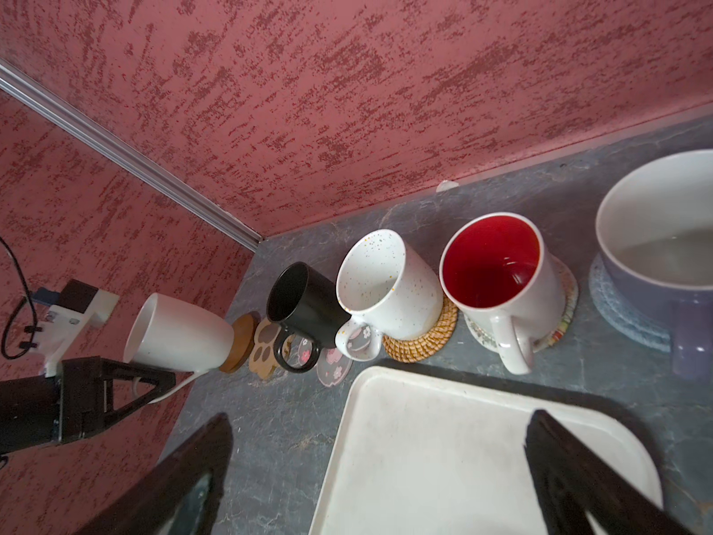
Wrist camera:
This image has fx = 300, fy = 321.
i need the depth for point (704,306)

5.7 inches

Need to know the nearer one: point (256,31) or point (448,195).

point (256,31)

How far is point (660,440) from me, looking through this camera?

7.4 inches

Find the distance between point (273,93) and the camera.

16.5 inches

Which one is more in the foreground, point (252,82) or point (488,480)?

point (488,480)

